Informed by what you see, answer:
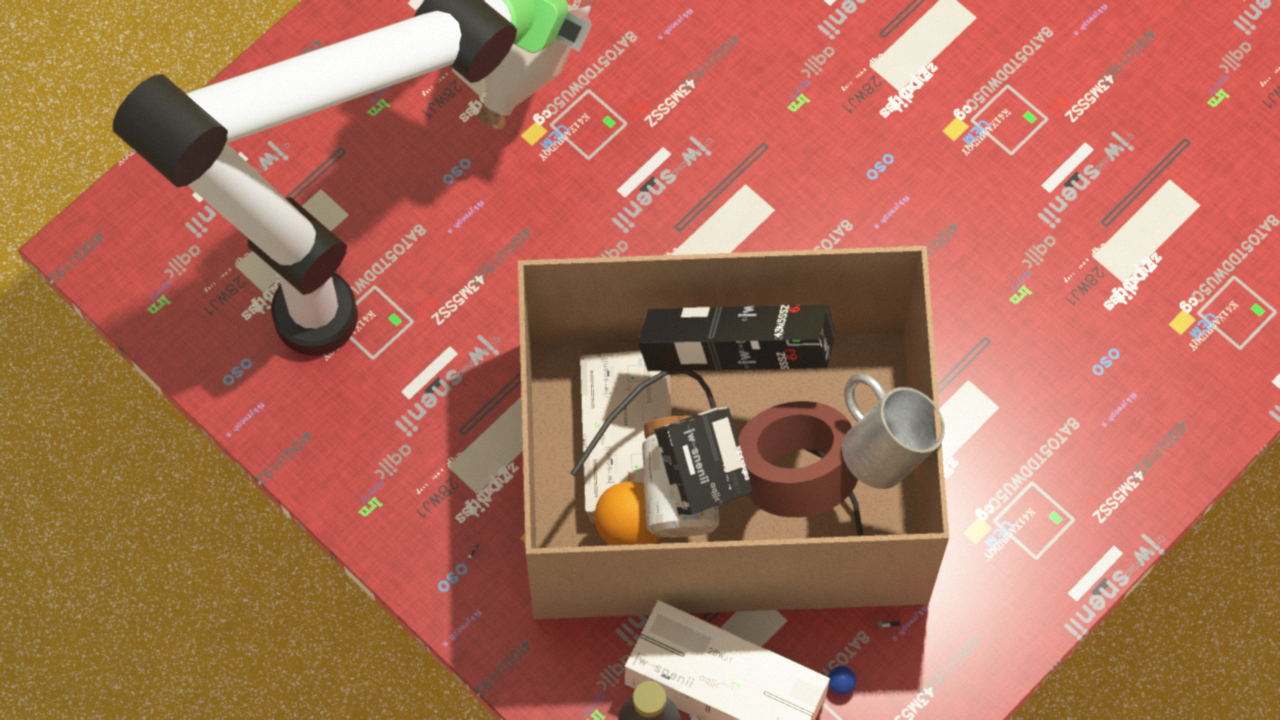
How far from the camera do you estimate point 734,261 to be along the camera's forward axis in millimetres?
2998

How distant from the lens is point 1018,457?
3.15 m

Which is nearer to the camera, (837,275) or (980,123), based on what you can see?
(837,275)

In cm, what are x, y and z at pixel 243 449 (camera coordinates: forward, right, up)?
(315.0, -40.9, -9.2)

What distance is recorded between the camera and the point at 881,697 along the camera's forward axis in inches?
120.30

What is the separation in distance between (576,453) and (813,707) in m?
0.38

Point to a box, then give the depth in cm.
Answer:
(720, 671), 299.4 cm

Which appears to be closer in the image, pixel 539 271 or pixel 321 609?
pixel 539 271

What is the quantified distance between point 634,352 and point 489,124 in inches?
10.95

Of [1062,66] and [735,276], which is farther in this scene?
[1062,66]

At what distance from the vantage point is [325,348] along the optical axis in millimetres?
3168

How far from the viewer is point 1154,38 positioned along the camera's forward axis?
3320 mm

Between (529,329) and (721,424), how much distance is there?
11.45 inches

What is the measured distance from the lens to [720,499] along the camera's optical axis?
294.5 centimetres

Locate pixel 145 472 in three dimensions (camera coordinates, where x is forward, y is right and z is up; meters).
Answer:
(3.983, -0.644, -0.147)

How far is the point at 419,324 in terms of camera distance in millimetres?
3200

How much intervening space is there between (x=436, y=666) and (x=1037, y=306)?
1.06m

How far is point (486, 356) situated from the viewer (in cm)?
318.7
